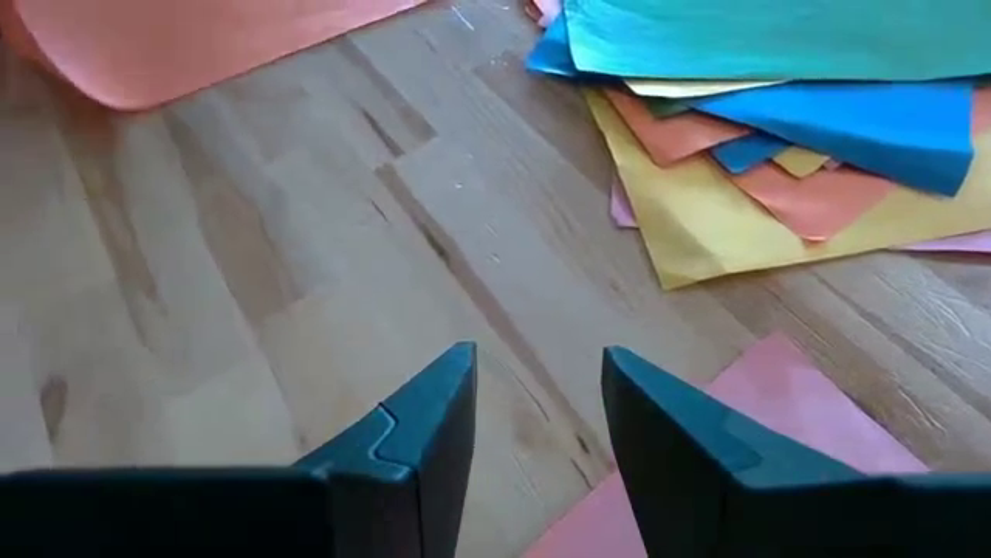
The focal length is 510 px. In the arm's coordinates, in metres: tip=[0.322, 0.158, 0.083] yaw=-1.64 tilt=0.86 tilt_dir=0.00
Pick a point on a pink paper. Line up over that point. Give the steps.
Pink paper: pixel (771, 386)
Spot straight below the gripper: (542, 449)
Offset right in the picture ≈ 0.095 m
Offset up in the picture ≈ 0.025 m
Picture right, in the arm's axes = (cos(yaw), sin(yaw)) = (cos(-1.64), sin(-1.64)) = (-0.069, -0.998)
Picture up, in the arm's axes = (-sin(yaw), cos(yaw)) = (0.998, -0.069)
Move = offset right × picture right + offset up × picture up = 0.095 × (-0.069, -0.998) + 0.025 × (0.998, -0.069) = (0.018, -0.097) m
Target = tip + move = (0.322, 0.158) + (0.018, -0.097) = (0.340, 0.061) m
Distance to move = √(0.018² + (-0.097)²) = 0.099 m
Lined up before the move (within 0.02 m)? 0.099 ≥ 0.02, so no
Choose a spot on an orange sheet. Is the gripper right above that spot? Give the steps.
Orange sheet: pixel (140, 51)
Spot straight below the gripper: (542, 449)
Offset right in the picture ≈ -0.247 m
Offset up in the picture ≈ 0.244 m
Picture right, in the arm's axes = (cos(yaw), sin(yaw)) = (cos(-1.64), sin(-1.64)) = (-0.069, -0.998)
Picture up, in the arm's axes = (-sin(yaw), cos(yaw)) = (0.998, -0.069)
Move = offset right × picture right + offset up × picture up = -0.247 × (-0.069, -0.998) + 0.244 × (0.998, -0.069) = (0.261, 0.230) m
Target = tip + move = (0.322, 0.158) + (0.261, 0.230) = (0.583, 0.388) m
Distance to move = √(0.261² + 0.230²) = 0.348 m
Lined up (within 0.02 m)? 0.348 ≥ 0.02, so no
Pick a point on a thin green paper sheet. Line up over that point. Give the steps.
Thin green paper sheet: pixel (675, 39)
Spot straight below the gripper: (542, 449)
Offset right in the picture ≈ 0.089 m
Offset up in the picture ≈ 0.233 m
Picture right, in the arm's axes = (cos(yaw), sin(yaw)) = (cos(-1.64), sin(-1.64)) = (-0.069, -0.998)
Picture up, in the arm's axes = (-sin(yaw), cos(yaw)) = (0.998, -0.069)
Move = offset right × picture right + offset up × picture up = 0.089 × (-0.069, -0.998) + 0.233 × (0.998, -0.069) = (0.226, -0.105) m
Target = tip + move = (0.322, 0.158) + (0.226, -0.105) = (0.548, 0.053) m
Distance to move = √(0.226² + (-0.105)²) = 0.249 m
Lined up before the move (within 0.02 m)? 0.249 ≥ 0.02, so no
